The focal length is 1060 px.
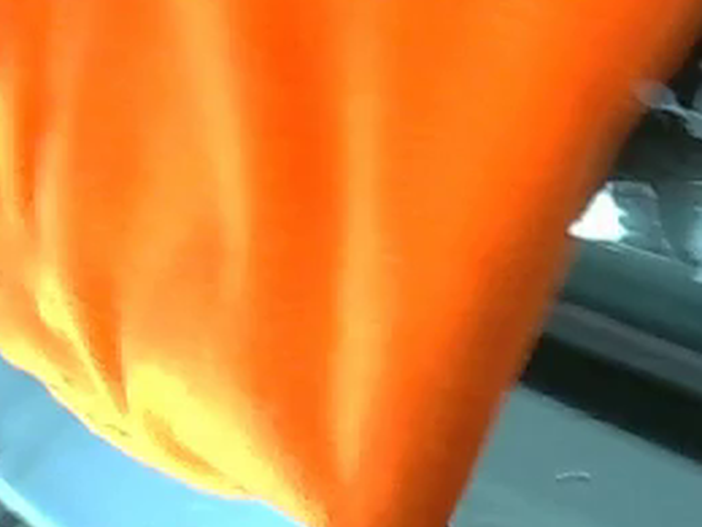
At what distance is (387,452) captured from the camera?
0.393ft

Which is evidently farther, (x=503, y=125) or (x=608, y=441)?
(x=608, y=441)

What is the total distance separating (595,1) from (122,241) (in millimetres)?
72

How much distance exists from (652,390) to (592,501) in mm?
39

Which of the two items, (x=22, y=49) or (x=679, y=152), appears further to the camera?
(x=22, y=49)

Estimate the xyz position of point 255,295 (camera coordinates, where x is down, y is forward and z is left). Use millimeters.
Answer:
(4, 129, 11)

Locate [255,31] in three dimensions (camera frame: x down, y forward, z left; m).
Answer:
(-0.026, 0.125, 0.011)

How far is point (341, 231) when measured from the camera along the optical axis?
123 mm

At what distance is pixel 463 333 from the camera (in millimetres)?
116

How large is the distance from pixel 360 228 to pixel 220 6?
0.101 feet

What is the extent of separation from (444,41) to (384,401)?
40 millimetres

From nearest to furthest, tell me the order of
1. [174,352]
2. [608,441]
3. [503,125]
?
[503,125] < [174,352] < [608,441]

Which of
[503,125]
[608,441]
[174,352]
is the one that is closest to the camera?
[503,125]

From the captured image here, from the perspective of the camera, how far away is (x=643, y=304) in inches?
5.95

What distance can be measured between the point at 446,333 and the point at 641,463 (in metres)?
0.075

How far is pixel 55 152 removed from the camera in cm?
15.2

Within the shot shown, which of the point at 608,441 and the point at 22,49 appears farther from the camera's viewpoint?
the point at 608,441

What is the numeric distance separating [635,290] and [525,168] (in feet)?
0.154

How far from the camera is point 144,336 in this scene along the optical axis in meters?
0.144

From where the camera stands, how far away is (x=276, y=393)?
127 millimetres

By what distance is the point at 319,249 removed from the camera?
0.408ft

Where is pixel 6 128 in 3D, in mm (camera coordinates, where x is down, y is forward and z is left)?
(-19, 157, 49)

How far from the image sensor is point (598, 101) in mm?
109
